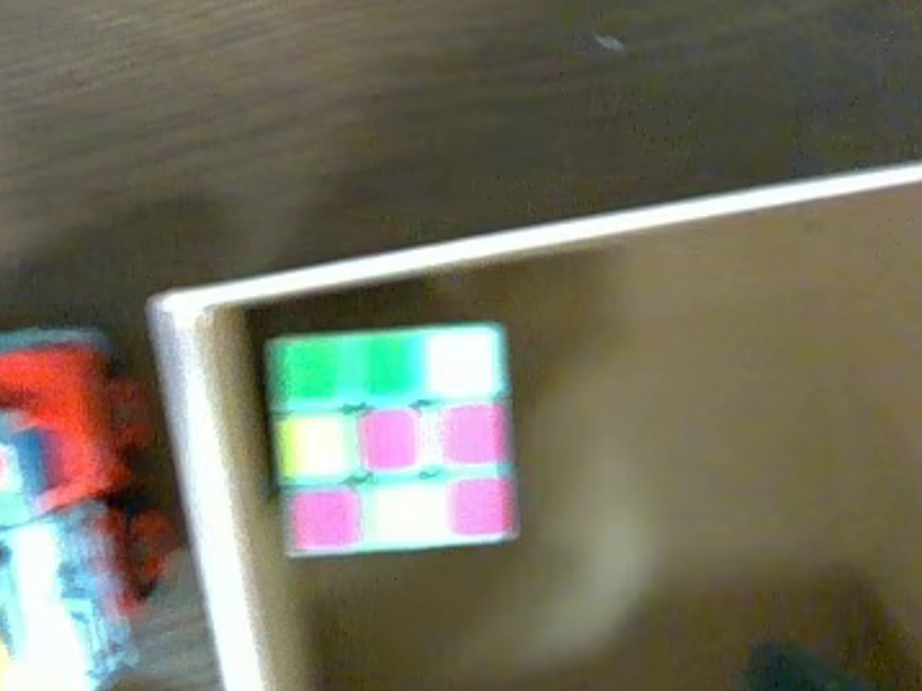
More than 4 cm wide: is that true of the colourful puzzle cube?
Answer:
yes
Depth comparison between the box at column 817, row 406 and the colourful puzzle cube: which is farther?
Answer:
the box
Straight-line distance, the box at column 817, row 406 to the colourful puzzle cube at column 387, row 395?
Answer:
14.9 cm
